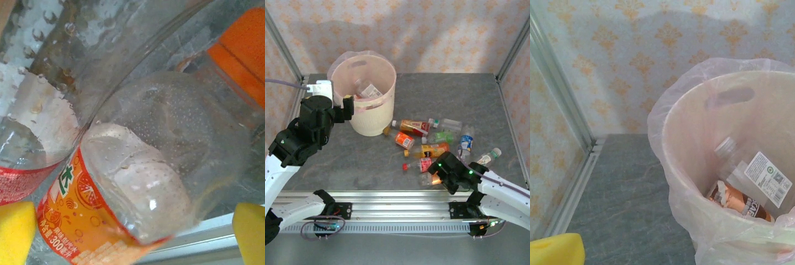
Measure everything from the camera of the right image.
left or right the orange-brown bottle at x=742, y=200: Right
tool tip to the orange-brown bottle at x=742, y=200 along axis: 23.5 centimetres
